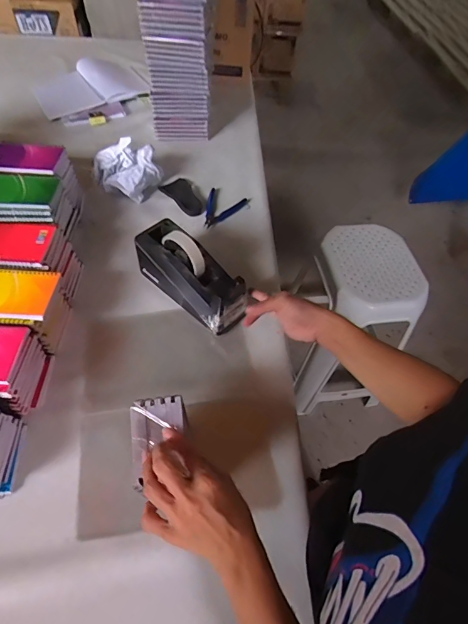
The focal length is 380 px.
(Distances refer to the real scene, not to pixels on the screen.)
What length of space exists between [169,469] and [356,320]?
2.631ft

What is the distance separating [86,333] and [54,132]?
630 millimetres

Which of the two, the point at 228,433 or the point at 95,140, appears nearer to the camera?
the point at 228,433

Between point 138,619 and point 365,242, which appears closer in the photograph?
point 138,619

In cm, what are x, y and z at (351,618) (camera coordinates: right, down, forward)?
(7.9, 20.5, 25.6)

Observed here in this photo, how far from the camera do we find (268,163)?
232.3 cm

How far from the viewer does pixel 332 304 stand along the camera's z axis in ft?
3.475

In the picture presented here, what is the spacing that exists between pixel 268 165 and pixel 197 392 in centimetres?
203.6

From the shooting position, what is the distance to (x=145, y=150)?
783 millimetres

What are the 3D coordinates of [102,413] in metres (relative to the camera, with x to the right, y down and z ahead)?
(-0.187, 0.144, 0.545)

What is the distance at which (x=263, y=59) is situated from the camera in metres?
2.414

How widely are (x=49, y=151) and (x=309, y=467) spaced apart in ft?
3.765

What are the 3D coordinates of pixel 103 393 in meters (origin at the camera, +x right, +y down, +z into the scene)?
(-0.191, 0.120, 0.560)

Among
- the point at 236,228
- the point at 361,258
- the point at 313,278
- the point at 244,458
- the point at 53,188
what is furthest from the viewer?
the point at 313,278

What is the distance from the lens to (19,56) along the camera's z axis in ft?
3.760

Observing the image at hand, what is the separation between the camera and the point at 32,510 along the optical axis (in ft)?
1.565

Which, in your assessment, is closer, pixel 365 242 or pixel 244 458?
pixel 244 458

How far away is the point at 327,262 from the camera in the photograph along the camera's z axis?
105.2 centimetres

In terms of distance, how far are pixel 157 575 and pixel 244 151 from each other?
0.824m

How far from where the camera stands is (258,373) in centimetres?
58.9

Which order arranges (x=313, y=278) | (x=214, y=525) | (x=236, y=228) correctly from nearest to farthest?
(x=214, y=525)
(x=236, y=228)
(x=313, y=278)

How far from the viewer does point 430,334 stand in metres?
1.573

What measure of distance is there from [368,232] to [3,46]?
3.978 ft
